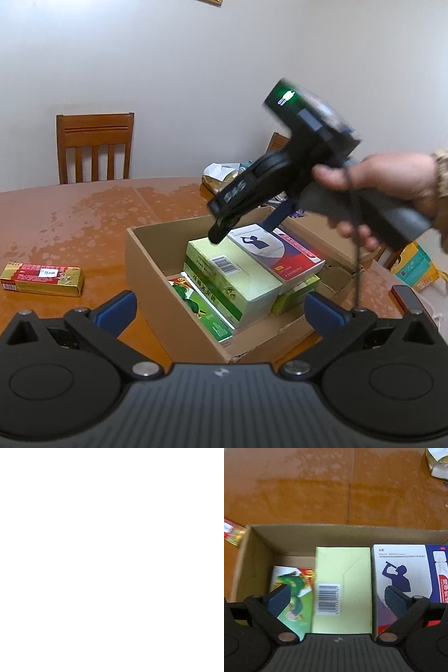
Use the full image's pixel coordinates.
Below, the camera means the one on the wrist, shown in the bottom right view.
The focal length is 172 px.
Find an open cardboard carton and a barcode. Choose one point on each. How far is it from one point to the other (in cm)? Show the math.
Open cardboard carton: at (252, 555), depth ~ 19.6 cm
Barcode: at (328, 599), depth ~ 18.1 cm
Difference in the image plane ~ 10.7 cm
Depth difference = 19.6 - 18.1 = 1.5 cm
Distance = sqrt(difference in the image plane**2 + depth difference**2) = sqrt(10.7**2 + 1.5**2) = 10.8 cm
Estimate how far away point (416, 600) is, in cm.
8.6
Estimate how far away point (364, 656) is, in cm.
4.7
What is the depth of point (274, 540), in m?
0.222
